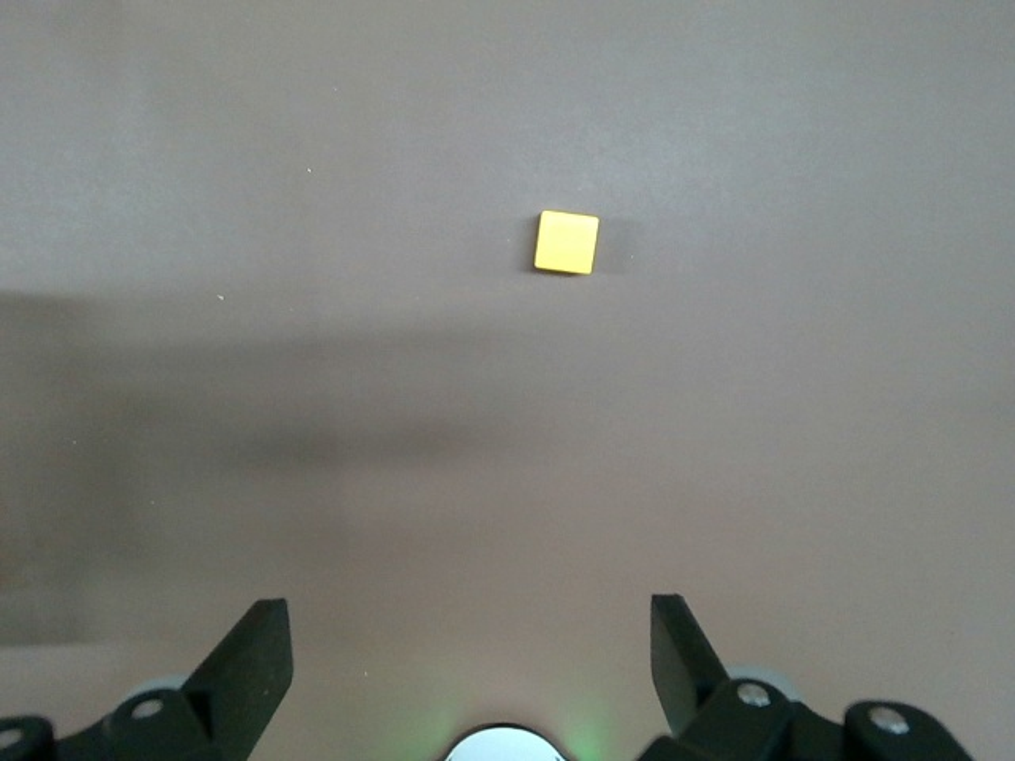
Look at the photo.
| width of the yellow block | 5.0cm |
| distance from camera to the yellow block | 54.1cm |
